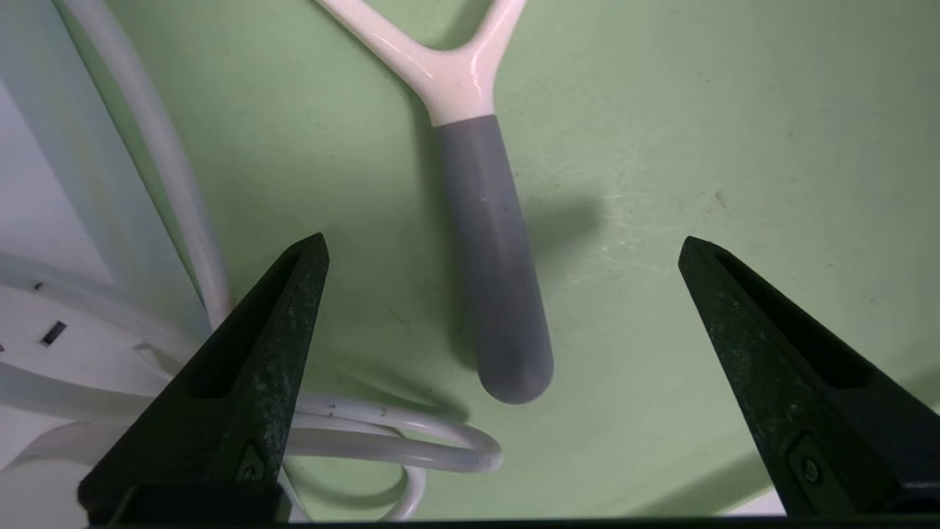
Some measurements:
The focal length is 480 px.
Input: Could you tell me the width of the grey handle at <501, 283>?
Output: 20 millimeters
